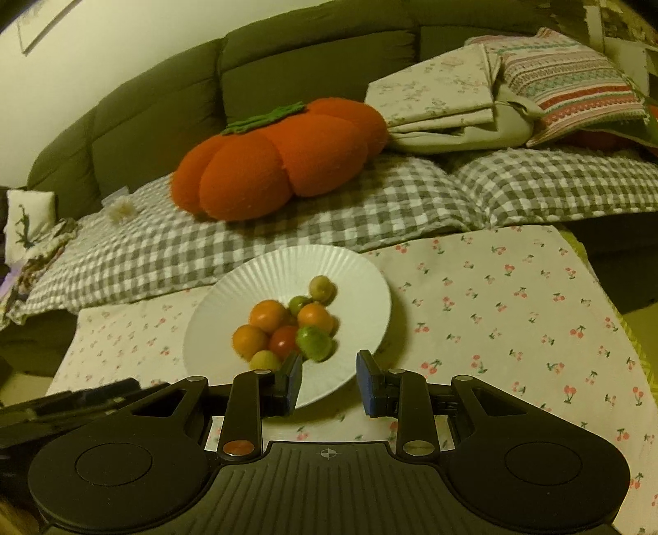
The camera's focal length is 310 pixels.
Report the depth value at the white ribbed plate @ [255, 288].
35 cm
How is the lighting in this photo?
The lighting is rather dim, with a yellowish-green tint over the scene.
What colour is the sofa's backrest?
Dark green
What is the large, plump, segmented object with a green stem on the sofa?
A pumpkin-shaped cushion
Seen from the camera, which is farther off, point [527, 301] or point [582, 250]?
point [582, 250]
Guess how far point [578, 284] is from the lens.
25 cm
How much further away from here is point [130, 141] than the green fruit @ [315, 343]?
54 cm
